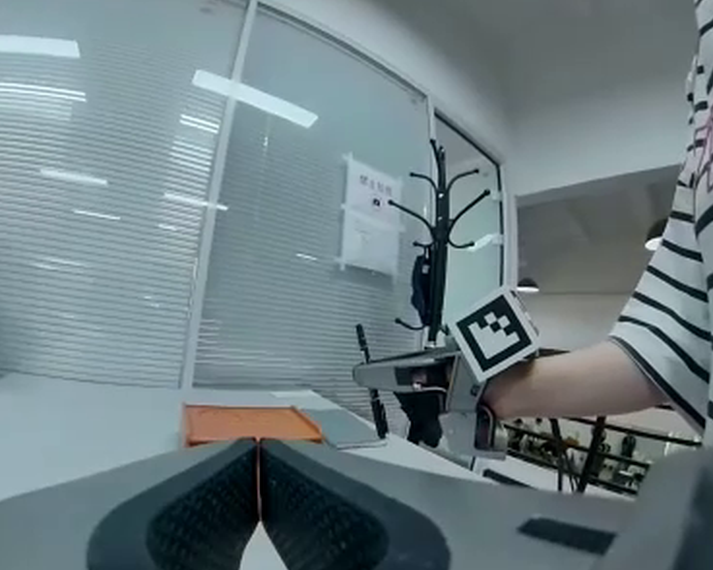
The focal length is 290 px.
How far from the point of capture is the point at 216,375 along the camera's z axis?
85.3 cm

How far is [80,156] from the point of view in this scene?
57.5 centimetres

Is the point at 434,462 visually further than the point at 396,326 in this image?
No

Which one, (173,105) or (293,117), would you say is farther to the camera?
(293,117)

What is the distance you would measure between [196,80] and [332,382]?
1.269 m

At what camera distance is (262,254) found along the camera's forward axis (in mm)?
972

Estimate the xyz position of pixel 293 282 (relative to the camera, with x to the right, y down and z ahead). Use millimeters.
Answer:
(-225, -11, 1049)

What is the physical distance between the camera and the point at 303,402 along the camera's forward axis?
893 millimetres

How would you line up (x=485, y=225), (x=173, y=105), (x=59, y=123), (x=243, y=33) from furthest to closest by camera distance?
(x=485, y=225), (x=243, y=33), (x=173, y=105), (x=59, y=123)

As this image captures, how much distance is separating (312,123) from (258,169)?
0.351 meters

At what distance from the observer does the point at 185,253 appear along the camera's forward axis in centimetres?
79.3

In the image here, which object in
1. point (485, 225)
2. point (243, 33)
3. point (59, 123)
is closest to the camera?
point (59, 123)

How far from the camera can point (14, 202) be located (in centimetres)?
44.4

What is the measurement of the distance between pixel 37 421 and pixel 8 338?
0.397 meters

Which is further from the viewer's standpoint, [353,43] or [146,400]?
[353,43]

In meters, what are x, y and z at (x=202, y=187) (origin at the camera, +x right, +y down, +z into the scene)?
(-0.481, -0.330, 0.833)

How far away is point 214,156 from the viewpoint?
2.814 ft

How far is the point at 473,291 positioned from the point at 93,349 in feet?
6.649

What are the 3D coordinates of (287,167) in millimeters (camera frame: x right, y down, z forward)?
(-240, -447, 1048)

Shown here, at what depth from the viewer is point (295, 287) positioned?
3.460 feet

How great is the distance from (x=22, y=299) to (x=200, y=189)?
65.6 centimetres

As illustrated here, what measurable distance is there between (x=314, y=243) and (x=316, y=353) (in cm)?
42.5

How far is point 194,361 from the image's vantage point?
2.580 ft
